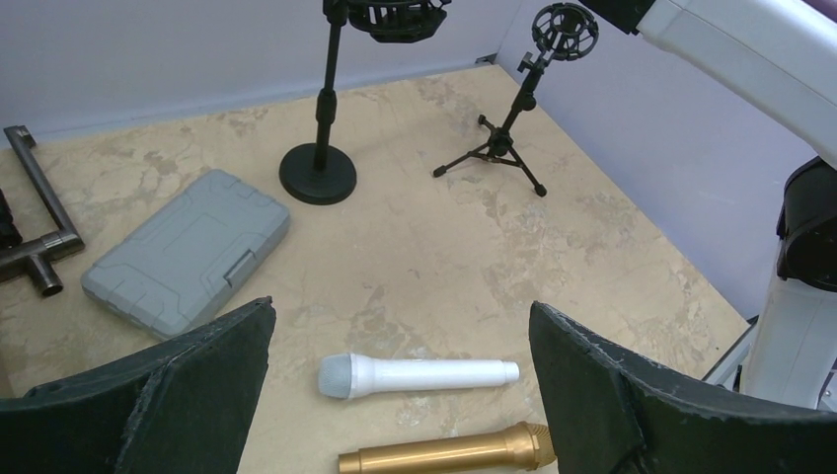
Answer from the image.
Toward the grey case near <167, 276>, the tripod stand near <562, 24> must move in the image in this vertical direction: down.
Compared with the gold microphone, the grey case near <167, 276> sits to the left in the photo.
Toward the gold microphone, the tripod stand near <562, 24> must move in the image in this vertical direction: down.
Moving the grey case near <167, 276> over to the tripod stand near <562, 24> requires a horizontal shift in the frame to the right.
